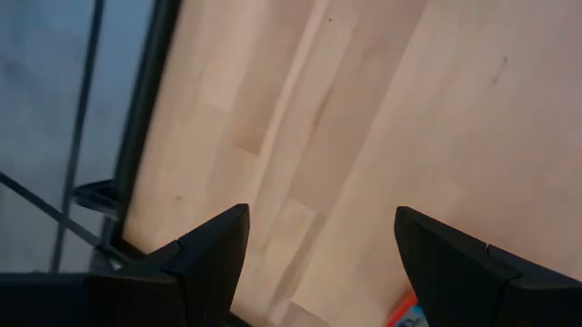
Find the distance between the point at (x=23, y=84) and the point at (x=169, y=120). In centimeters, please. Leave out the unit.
204.3
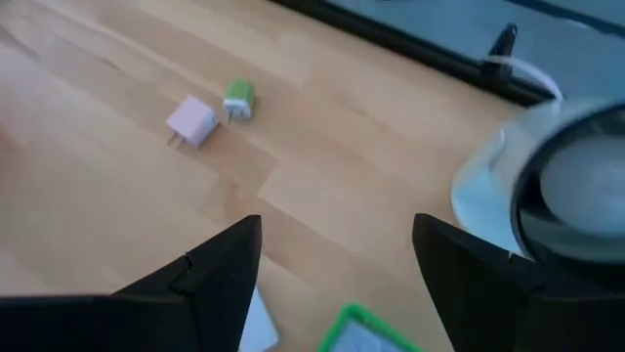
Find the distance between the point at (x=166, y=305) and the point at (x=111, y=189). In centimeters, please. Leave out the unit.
36.6
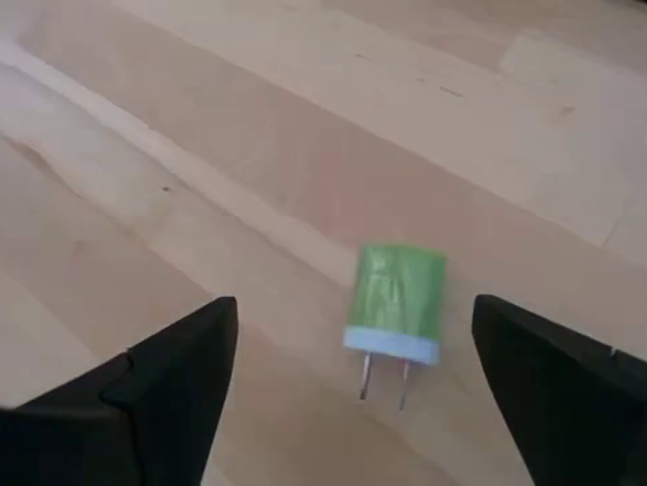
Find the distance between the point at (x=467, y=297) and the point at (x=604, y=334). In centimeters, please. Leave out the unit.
4.5
